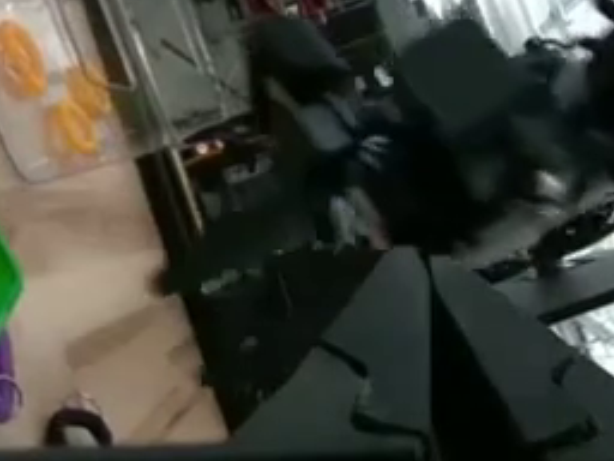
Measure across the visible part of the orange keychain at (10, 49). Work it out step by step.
True size ≈ 5.8 cm
Edge pixels: (0, 22), (30, 98)
Size in the image = √((30 − 0)² + (98 − 22)²) = 82 px
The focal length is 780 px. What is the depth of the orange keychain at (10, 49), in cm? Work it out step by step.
Depth = focal length × true size / size in the image = 780 × 5.8 / 82 = 55.2 cm
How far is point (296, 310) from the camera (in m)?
0.82
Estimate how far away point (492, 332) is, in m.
0.08
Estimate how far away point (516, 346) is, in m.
0.07
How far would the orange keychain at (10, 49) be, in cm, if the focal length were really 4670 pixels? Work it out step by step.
Depth = focal length × true size / size in the image = 4670 × 5.8 / 82 = 330.3 cm
